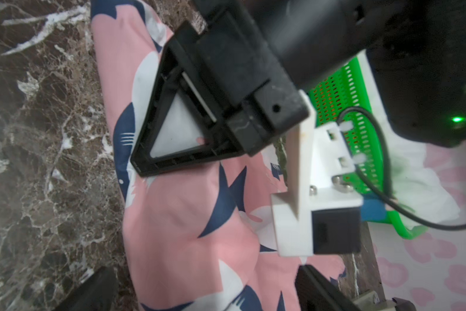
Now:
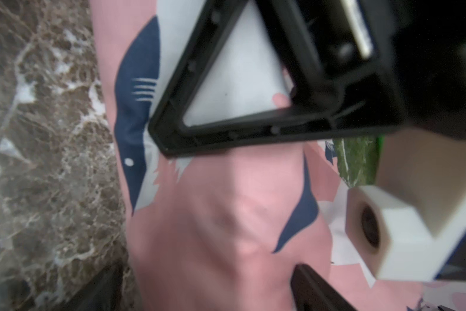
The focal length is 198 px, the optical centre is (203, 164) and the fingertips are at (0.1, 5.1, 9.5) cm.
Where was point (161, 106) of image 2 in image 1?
[136, 147]
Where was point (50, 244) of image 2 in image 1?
[79, 231]
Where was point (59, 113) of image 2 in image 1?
[85, 153]
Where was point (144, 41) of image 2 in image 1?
[126, 114]
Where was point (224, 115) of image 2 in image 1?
[171, 150]
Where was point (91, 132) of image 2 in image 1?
[103, 163]
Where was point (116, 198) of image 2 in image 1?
[118, 204]
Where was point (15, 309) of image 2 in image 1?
[58, 271]
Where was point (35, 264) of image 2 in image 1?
[70, 243]
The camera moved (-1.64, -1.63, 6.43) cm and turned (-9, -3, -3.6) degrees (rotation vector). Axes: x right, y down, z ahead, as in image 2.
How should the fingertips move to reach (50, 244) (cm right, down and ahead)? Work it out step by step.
Match in image 1: (79, 231)
Lens distortion: small
Without the rotation = (79, 231) rotated by (9, 3, 3.6) degrees = (94, 189)
Disparity in y = 189 − 244 = -55 px
Pixels from centre = 189 − 164 = 25 px
Depth = (focal length × move down − pixels from centre × move ahead) ÷ disparity = (198 × (-1.63) − 25 × 6.43) ÷ (-55) = (-322.74 − 160.75) ÷ (-55) = -483.49 ÷ (-55) = 8.8 cm
Right of the camera ≈ -6.8 cm
Down from the camera ≈ 3.3 cm
From the fingertips = (right, down, depth) − fingertips = (-6.8, 3.3, 8.8) − (0.1, 5.1, 9.5) = (-6.9, -1.8, -0.7) cm
Between the fingers? no
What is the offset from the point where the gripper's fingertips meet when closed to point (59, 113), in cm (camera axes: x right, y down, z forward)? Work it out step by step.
Match in image 1: (85, 153)
Lens distortion: small
Without the rotation = (85, 153) rotated by (9, 3, 3.6) degrees = (98, 115)
Disparity in x = 98 − 59 = 39 px
Pixels from centre = 98 − 203 = -105 px
Depth = (focal length × move right − pixels from centre × move ahead) ÷ disparity = (198 × (-1.64) − (-105) × 6.43) ÷ 39 = (-324.72 − (-675.15)) ÷ 39 = 350.43 ÷ 39 = 9.0 cm
Right of the camera = (x − centre x) × depth ÷ focal length = (59 − 203) × 9.0 ÷ 198 = -6.5 cm
Down from the camera = (y − centre y) × depth ÷ focal length = (113 − 164) × 9.0 ÷ 198 = -2.3 cm
From the fingertips = (right, down, depth) − fingertips = (-6.5, -2.3, 9.0) − (0.1, 5.1, 9.5) = (-6.6, -7.4, -0.5) cm
Between the fingers? no
